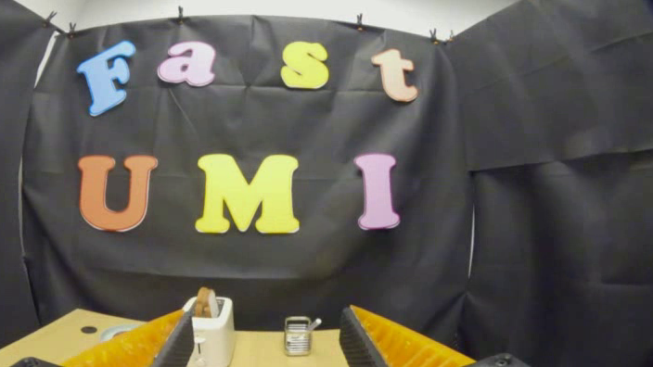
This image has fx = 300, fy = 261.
Q1. What is the distance between the camera and the spot at pixel 300,98?
A1. around 1080 millimetres

Q2. depth of the small metal rack at 299,335
A2. around 709 millimetres

Q3. Find the distance between the spot at pixel 57,359 and the small metal rack at 299,335.
A3. around 657 millimetres

Q4. How much farther from the camera is the spot at pixel 59,38 than the spot at pixel 57,359?
A4. around 481 millimetres

Q5. The spot at pixel 378,3 is how far from the camera?
A5. around 1338 millimetres

Q6. How far is the spot at pixel 428,176 located from the spot at pixel 300,98?
A6. around 588 millimetres

